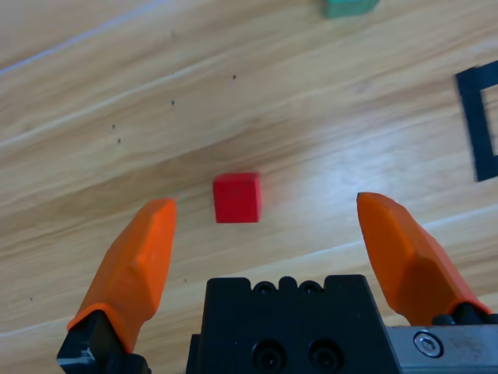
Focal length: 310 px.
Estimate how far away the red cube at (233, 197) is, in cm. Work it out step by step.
Actual size ≈ 4.2 cm
Endpoints: (214, 198), (260, 197)
Apparent size = √((260 - 214)² + (198 - 197)²) = 46 px
Depth = focal length × actual size / apparent size = 310 × 4.2 / 46 = 28.3 cm
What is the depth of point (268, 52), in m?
0.288
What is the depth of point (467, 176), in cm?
28.9
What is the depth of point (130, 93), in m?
0.312
